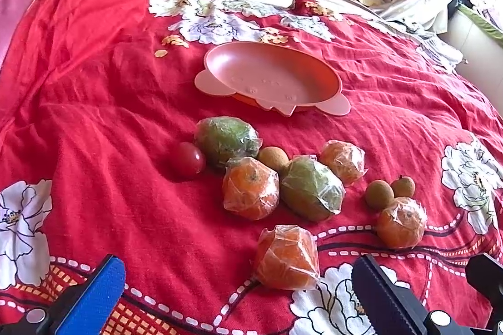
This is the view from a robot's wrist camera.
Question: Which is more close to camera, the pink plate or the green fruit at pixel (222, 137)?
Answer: the green fruit

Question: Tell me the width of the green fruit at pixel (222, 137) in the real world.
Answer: 0.045 meters

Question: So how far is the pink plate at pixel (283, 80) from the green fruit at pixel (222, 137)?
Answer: 0.159 meters

